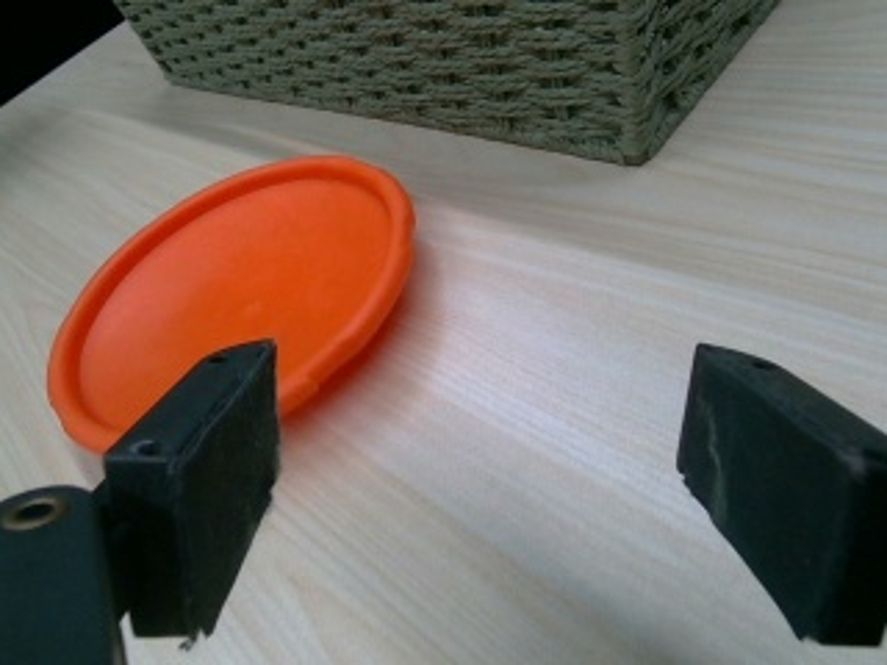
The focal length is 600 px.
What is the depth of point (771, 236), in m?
0.181
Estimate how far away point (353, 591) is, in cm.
15.6
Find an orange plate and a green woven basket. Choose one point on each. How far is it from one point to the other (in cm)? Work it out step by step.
Orange plate: pixel (273, 261), depth ≈ 25.0 cm
Green woven basket: pixel (575, 76), depth ≈ 20.9 cm
Gap in the image plane ≈ 13.0 cm
Depth gap = 25.0 − 20.9 = 4.1 cm
Straight-line distance = √(gap in the image plane² + depth gap²) = √(13.0² + 4.1²) = 13.6 cm
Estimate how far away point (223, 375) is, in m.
0.083
